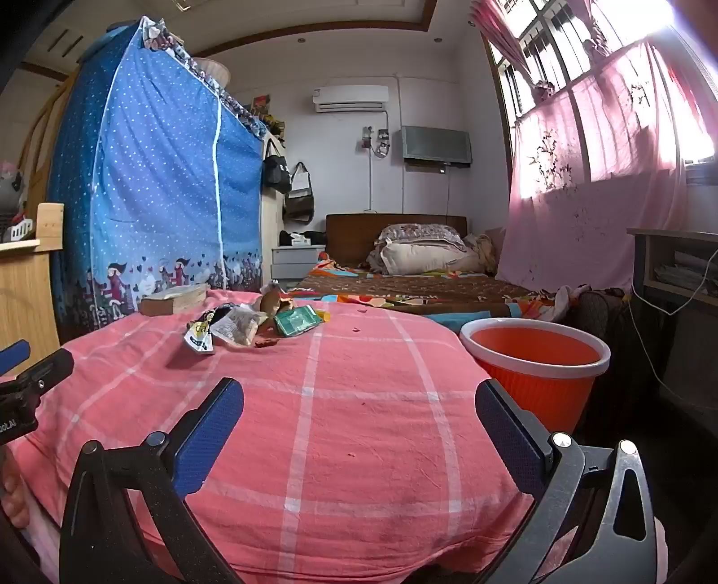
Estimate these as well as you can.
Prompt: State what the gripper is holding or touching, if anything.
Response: The gripper's jaws are open and not holding anything.

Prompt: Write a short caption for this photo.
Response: Open gripper jaws face a pink checked cloth with a small pile of litter on it, beside a red bin.

Prompt: What is the depth value of the spot at x=264, y=329?
Response: 328 mm

Prompt: Compared to the spot at x=273, y=287, how much farther from the lens is the spot at x=149, y=248?
Response: 438 mm

Prompt: What's farther from the viewpoint: the cloth at x=350, y=426 or the wrapper at x=224, y=330?
Response: the wrapper

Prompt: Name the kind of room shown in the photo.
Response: A bedroom

Prompt: Does the spot at x=320, y=485 lie farther from the camera than the spot at x=275, y=90? (yes/no)
Response: no

